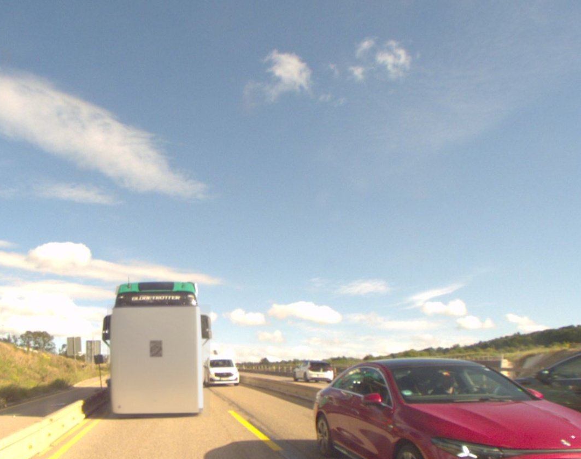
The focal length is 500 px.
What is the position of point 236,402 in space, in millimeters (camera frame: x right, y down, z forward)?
(-1881, 6056, 17162)

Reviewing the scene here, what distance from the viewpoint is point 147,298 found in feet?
40.9

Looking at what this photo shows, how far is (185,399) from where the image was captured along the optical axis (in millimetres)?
11980

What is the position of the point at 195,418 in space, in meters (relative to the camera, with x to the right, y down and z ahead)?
(-2.55, 5.06, 12.88)

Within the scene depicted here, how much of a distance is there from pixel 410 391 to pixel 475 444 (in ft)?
7.84

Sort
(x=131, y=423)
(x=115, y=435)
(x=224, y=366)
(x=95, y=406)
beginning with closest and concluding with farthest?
(x=115, y=435), (x=131, y=423), (x=95, y=406), (x=224, y=366)

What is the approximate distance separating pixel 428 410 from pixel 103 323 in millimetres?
9129

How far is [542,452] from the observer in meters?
5.43

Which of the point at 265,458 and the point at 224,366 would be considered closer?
the point at 265,458

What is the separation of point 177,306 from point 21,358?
3552cm

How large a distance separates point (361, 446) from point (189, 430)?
235 inches

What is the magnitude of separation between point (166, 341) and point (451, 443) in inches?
343

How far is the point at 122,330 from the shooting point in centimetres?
1324

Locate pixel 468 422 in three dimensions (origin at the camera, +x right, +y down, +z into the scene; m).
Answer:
(1.88, 2.07, 5.61)

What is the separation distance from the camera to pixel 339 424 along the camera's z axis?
6.60 meters

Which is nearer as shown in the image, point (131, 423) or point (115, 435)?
point (115, 435)

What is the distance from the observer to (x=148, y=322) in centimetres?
1407

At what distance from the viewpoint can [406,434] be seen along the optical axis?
5.36 m

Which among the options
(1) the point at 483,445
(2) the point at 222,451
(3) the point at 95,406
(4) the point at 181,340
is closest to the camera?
(1) the point at 483,445

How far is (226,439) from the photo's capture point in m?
9.38

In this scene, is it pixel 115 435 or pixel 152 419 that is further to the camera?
pixel 152 419

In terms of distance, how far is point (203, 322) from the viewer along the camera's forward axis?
1382 cm

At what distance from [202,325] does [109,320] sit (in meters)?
2.66
